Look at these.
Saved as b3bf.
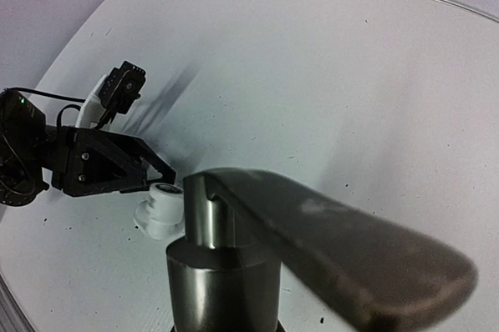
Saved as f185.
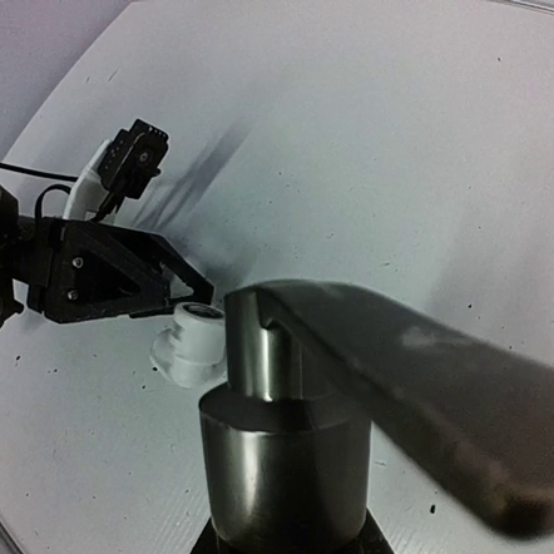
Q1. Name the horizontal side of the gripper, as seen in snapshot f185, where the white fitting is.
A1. Left

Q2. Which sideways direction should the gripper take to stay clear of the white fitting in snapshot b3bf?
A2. Right

